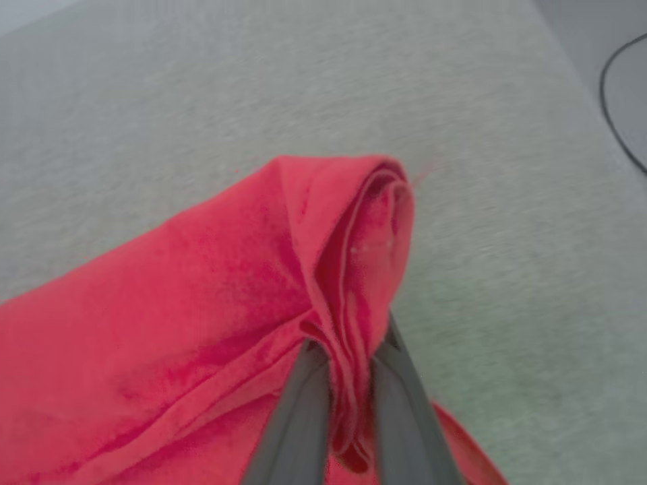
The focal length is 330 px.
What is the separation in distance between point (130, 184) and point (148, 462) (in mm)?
165

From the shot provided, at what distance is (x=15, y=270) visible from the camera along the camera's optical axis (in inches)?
8.73

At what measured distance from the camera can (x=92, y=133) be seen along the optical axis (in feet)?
0.813

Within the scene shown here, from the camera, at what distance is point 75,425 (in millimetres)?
181

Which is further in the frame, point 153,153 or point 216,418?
point 153,153

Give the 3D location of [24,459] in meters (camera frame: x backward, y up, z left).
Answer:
(-0.181, -0.117, 0.161)

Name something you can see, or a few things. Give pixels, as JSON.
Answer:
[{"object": "garment", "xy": [218, 296]}, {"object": "black cable", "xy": [625, 150]}]

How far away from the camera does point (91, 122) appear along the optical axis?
250 millimetres

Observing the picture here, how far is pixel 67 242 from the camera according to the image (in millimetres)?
222

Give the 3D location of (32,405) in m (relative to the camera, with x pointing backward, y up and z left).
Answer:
(-0.182, -0.088, 0.156)

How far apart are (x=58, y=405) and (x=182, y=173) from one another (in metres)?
0.147

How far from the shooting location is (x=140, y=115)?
0.798ft

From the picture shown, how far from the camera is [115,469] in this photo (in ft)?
0.568

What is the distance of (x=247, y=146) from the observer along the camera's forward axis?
8.76 inches

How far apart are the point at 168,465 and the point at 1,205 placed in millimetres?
217

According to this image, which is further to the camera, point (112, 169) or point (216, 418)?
point (112, 169)

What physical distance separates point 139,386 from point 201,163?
13.6 cm
